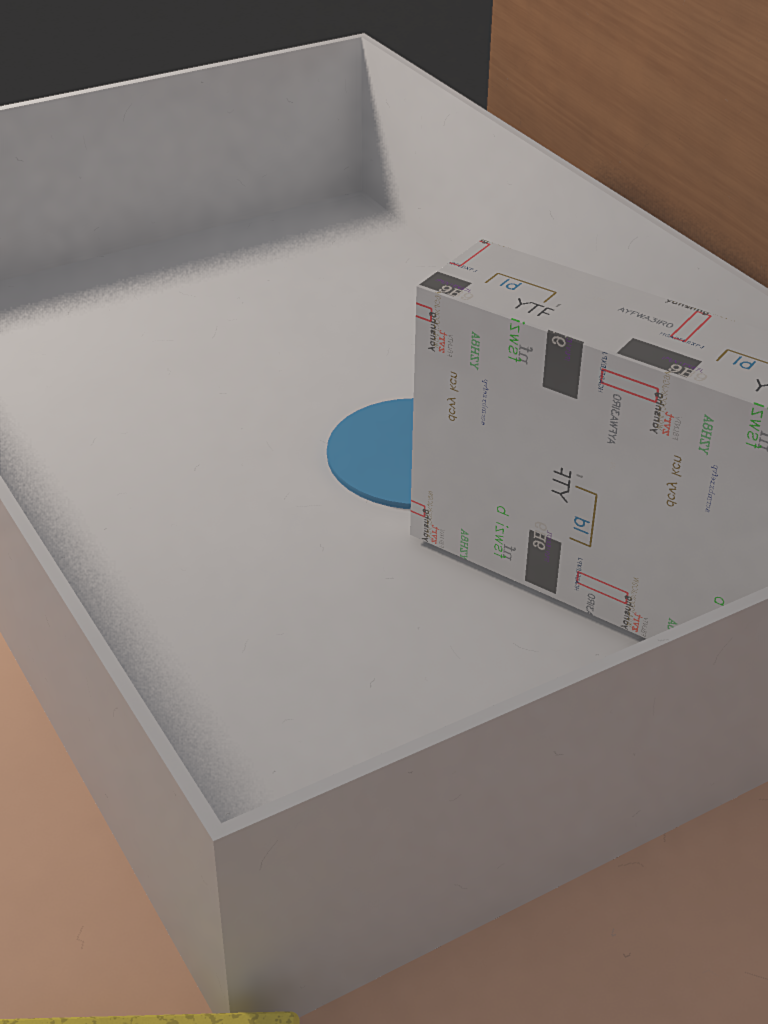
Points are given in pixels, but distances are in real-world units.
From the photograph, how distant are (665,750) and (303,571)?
0.236 metres

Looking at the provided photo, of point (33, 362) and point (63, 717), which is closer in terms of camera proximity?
point (63, 717)

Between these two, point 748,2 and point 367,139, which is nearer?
point 748,2

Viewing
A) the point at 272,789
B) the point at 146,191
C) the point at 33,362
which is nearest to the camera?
the point at 272,789

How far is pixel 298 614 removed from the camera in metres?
0.727

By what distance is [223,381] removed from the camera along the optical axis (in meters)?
0.893

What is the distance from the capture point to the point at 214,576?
29.49 inches

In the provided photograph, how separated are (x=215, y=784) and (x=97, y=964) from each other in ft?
0.320

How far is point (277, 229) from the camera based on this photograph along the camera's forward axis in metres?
1.050

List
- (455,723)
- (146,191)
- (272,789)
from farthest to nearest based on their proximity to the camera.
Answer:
(146,191)
(272,789)
(455,723)

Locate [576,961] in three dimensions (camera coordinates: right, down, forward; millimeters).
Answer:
(76, 176, 574)

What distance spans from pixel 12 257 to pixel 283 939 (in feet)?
1.982

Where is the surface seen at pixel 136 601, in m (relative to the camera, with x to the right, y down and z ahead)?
(-0.124, 0.045, 0.733)

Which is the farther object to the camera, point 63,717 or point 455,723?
point 63,717

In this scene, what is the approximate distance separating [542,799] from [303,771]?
0.428 ft

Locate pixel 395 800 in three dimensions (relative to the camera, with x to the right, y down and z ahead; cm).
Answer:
(0.4, 10.0, 50.8)

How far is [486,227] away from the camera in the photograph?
962 mm

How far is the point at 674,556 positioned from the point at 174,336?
0.397 meters

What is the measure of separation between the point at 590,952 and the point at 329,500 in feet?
1.009

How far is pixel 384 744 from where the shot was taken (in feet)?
2.162

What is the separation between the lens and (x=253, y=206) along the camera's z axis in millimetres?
1059

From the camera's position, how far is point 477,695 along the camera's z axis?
684mm

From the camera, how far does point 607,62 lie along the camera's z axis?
109.6cm
